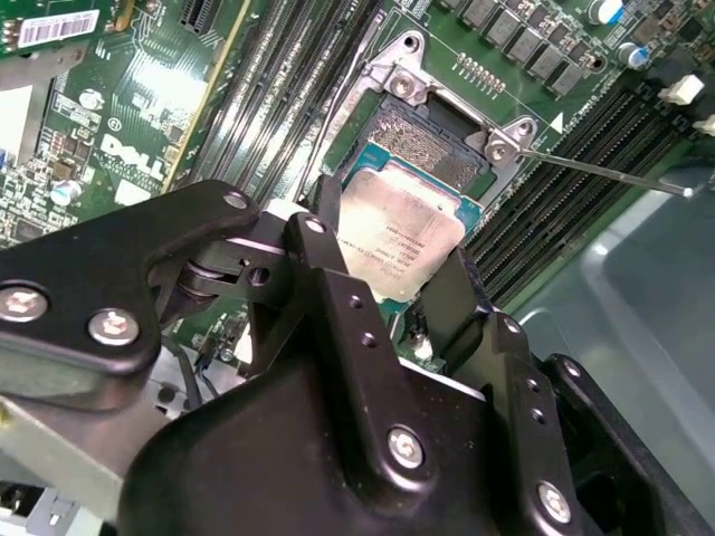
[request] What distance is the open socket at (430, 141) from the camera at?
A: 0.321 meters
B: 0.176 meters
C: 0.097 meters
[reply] B: 0.176 meters
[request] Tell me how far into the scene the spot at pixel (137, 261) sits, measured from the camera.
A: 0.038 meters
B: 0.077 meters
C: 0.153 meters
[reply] B: 0.077 meters
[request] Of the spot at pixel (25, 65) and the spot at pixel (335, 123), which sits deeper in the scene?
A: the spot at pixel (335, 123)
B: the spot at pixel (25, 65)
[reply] A: the spot at pixel (335, 123)
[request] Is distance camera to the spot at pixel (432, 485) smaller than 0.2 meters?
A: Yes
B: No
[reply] A: Yes
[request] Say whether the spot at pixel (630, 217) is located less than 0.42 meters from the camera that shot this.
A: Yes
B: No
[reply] A: Yes
